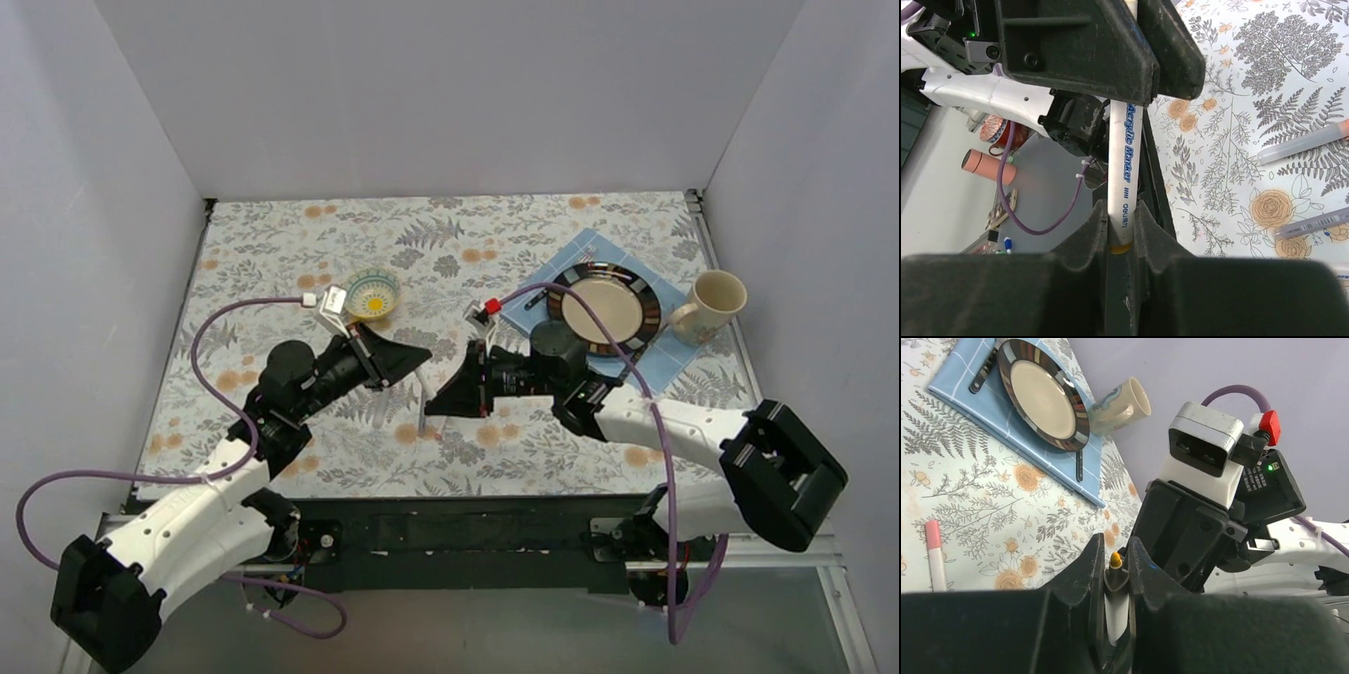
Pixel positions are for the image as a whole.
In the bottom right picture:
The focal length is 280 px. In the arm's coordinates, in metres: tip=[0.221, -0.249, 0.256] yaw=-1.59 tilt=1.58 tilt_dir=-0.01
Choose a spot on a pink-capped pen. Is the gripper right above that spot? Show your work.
Pink-capped pen: pixel (932, 555)
Going straight down, the gripper lands at: (908, 620)
Offset right in the picture ≈ -0.010 m, ignoring height (the point only appears right of the landing spot because of the viewpoint)
Offset up in the picture ≈ 0.061 m
Picture right, in the arm's axes = (cos(yaw), sin(yaw)) = (cos(-1.59), sin(-1.59)) = (-0.019, -1.000)
Picture up, in the arm's axes = (-sin(yaw), cos(yaw)) = (1.000, -0.019)
Move = offset right × picture right + offset up × picture up = -0.010 × (-0.019, -1.000) + 0.061 × (1.000, -0.019) = (0.061, 0.009) m
New position = tip + move = (0.221, -0.249) + (0.061, 0.009) = (0.282, -0.240) m
Length of the move = √(0.061² + 0.009²) = 0.062 m
Lined up (within 0.02 m)? 0.062 ≥ 0.02, so no
